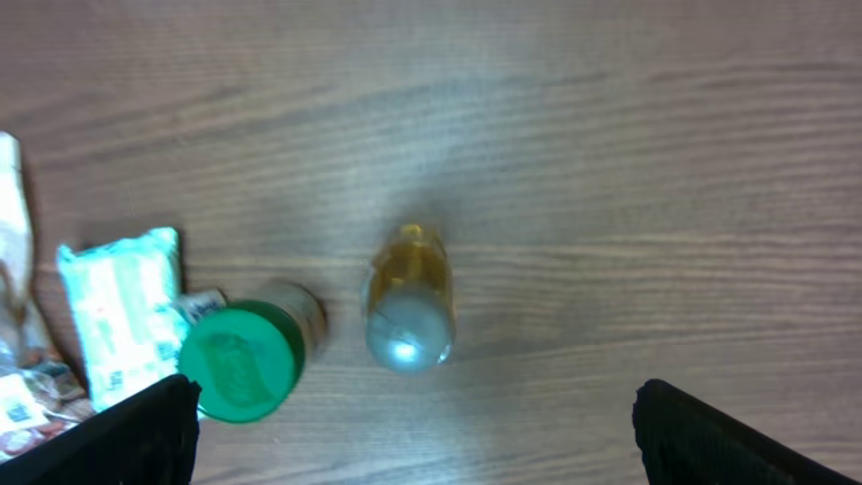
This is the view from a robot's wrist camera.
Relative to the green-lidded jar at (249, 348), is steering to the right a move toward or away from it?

away from

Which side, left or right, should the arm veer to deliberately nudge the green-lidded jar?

left

